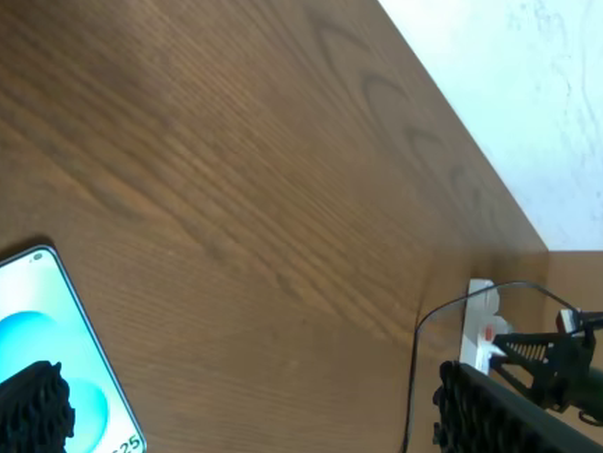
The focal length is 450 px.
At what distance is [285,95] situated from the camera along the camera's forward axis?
394mm

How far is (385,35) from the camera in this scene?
53.1cm

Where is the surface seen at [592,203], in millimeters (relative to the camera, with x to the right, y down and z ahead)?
(522, -42, 861)

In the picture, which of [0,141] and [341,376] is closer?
[0,141]

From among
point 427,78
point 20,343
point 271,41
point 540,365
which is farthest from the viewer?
point 427,78

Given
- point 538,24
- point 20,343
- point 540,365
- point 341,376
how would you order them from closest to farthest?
point 20,343 → point 341,376 → point 538,24 → point 540,365

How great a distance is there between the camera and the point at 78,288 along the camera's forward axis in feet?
0.825

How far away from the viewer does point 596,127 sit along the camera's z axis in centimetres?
66.2

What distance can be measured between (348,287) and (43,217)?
0.301 m

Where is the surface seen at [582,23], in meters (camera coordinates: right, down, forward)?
(0.296, -0.215, 0.504)

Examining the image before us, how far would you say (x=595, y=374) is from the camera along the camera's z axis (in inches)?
22.65

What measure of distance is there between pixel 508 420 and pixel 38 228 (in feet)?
0.784

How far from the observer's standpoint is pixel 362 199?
0.485 m

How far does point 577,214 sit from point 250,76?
797 millimetres

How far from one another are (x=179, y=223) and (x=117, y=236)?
0.153 feet

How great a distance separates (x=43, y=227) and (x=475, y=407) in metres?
0.231

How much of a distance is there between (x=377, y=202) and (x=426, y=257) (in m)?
0.137

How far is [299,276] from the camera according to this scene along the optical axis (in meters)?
0.405

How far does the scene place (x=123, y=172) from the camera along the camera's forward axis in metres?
0.275

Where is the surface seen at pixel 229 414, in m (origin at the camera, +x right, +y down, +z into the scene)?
(-0.055, 0.142, 0.338)

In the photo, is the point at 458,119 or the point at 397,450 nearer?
the point at 397,450

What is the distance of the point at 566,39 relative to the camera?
528 mm

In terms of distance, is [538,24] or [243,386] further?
[538,24]
